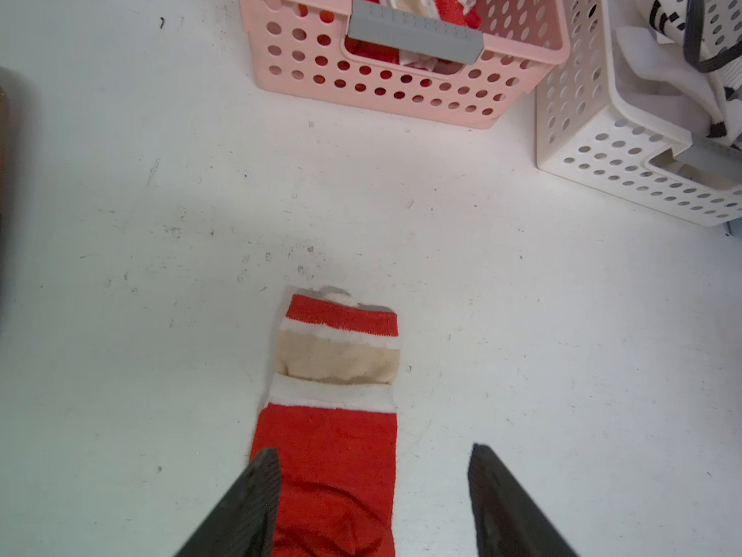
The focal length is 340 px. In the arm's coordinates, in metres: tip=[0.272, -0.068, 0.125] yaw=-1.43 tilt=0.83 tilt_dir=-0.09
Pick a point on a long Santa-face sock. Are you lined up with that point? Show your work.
Long Santa-face sock: pixel (327, 420)
Going straight down, the gripper lands at: (332, 429)
Offset right in the picture ≈ -0.002 m
Offset up in the picture ≈ 0.004 m
Picture right, in the arm's axes = (cos(yaw), sin(yaw)) = (cos(-1.43), sin(-1.43)) = (0.140, -0.990)
Picture up, in the arm's axes = (-sin(yaw), cos(yaw)) = (0.990, 0.140)
Move = offset right * picture right + offset up * picture up = -0.002 * (0.140, -0.990) + 0.004 * (0.990, 0.140) = (0.004, 0.003) m
New position = tip + move = (0.272, -0.068) + (0.004, 0.003) = (0.276, -0.065) m
Distance to move = sqrt(0.004^2 + 0.003^2) = 0.005 m
Lined up (within 0.02 m)? 0.005 < 0.02, so yes
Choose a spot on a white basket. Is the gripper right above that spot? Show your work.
White basket: pixel (598, 138)
Going straight down, the gripper lands at: (332, 429)
Offset right in the picture ≈ 0.180 m
Offset up in the picture ≈ 0.182 m
Picture right, in the arm's axes = (cos(yaw), sin(yaw)) = (cos(-1.43), sin(-1.43)) = (0.140, -0.990)
Picture up, in the arm's axes = (-sin(yaw), cos(yaw)) = (0.990, 0.140)
Move = offset right * picture right + offset up * picture up = 0.180 * (0.140, -0.990) + 0.182 * (0.990, 0.140) = (0.205, -0.153) m
New position = tip + move = (0.272, -0.068) + (0.205, -0.153) = (0.477, -0.221) m
Distance to move = sqrt(0.205^2 + (-0.153)^2) = 0.256 m
Lined up (within 0.02 m)? 0.256 >= 0.02, so no
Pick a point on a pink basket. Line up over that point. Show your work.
Pink basket: pixel (293, 17)
Going straight down, the gripper lands at: (332, 429)
Offset right in the picture ≈ -0.038 m
Offset up in the picture ≈ 0.204 m
Picture right, in the arm's axes = (cos(yaw), sin(yaw)) = (cos(-1.43), sin(-1.43)) = (0.140, -0.990)
Picture up, in the arm's axes = (-sin(yaw), cos(yaw)) = (0.990, 0.140)
Move = offset right * picture right + offset up * picture up = -0.038 * (0.140, -0.990) + 0.204 * (0.990, 0.140) = (0.197, 0.066) m
New position = tip + move = (0.272, -0.068) + (0.197, 0.066) = (0.469, -0.002) m
Distance to move = sqrt(0.197^2 + 0.066^2) = 0.208 m
Lined up to begin with (within 0.02 m)? 0.208 >= 0.02, so no
